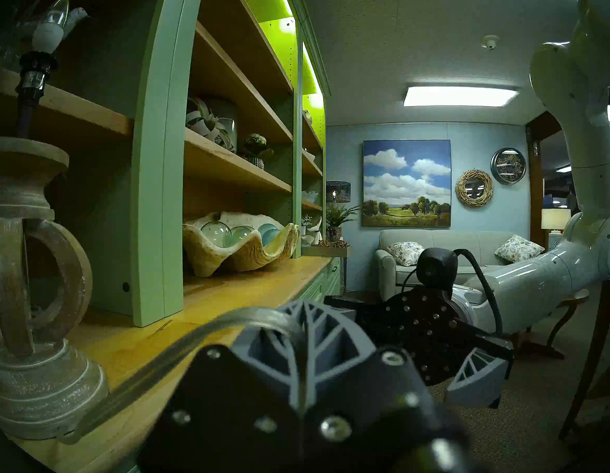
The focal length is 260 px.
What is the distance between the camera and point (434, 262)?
21.6 centimetres

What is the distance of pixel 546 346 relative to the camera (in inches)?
62.77

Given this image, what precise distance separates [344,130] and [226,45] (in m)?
2.993

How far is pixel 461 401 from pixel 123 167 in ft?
1.606

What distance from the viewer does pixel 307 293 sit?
0.882 meters

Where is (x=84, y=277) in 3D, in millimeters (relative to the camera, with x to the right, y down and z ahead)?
(-178, 33, 180)

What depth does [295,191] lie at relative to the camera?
1.285 meters

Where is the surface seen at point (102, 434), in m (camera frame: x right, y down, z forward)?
(-0.153, 0.149, 0.145)

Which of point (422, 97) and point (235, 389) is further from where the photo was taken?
point (422, 97)

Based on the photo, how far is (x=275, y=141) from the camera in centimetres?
126.9

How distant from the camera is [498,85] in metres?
2.322

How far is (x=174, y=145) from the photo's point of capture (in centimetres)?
42.3

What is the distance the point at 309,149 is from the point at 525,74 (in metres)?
2.388

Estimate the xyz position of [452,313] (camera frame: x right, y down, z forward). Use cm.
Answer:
(12.0, 6.2, 19.5)

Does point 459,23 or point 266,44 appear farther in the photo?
point 459,23

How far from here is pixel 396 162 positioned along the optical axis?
3.480m

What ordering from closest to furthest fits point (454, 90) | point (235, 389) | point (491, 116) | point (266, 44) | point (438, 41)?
1. point (235, 389)
2. point (266, 44)
3. point (438, 41)
4. point (454, 90)
5. point (491, 116)

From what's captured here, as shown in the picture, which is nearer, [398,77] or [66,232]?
[66,232]

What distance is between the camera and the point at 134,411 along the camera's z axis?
18.2 cm

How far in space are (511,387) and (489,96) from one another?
2858 mm

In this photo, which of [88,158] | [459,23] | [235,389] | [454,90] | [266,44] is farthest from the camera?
[454,90]

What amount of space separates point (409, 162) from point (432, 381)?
3723 mm

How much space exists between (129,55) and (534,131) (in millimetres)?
4518
